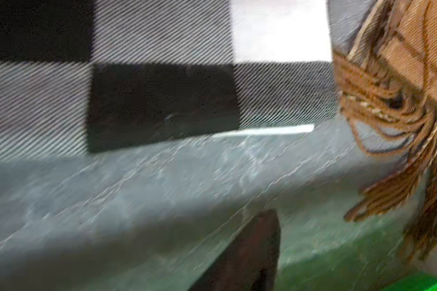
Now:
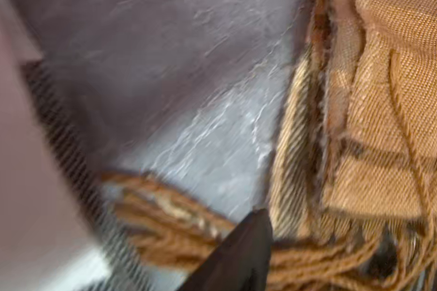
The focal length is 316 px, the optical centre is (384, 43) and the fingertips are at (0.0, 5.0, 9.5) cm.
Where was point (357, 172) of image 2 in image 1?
[398, 47]
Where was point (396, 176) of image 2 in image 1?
[415, 62]
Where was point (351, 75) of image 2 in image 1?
[406, 7]
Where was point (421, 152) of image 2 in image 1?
[431, 59]
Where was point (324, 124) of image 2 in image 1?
[388, 22]
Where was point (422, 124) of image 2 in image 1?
[436, 46]
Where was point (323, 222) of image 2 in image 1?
[374, 65]
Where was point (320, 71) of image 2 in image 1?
out of view
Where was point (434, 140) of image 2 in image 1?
out of view
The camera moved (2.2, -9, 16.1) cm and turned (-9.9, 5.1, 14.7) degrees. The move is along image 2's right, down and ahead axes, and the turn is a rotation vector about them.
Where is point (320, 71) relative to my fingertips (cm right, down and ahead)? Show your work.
Same point in image 1: out of view, so can't triangulate
Estimated depth ≈ 17.6 cm
Right of the camera ≈ -3.6 cm
Down from the camera ≈ 1.4 cm
Offset = (right, down, depth) - fingertips = (-3.6, 1.4, 17.6) - (0.0, 5.0, 9.5) = (-3.6, -3.6, 8.1) cm
Between the fingers? no
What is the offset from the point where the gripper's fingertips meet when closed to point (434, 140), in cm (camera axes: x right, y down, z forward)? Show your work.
Same point in image 1: out of view, so can't triangulate
Estimated depth ≈ 19.2 cm
Right of the camera ≈ 3.0 cm
Down from the camera ≈ 5.5 cm
Offset = (right, down, depth) - fingertips = (3.0, 5.5, 19.2) - (0.0, 5.0, 9.5) = (3.0, 0.5, 9.7) cm
Between the fingers? no
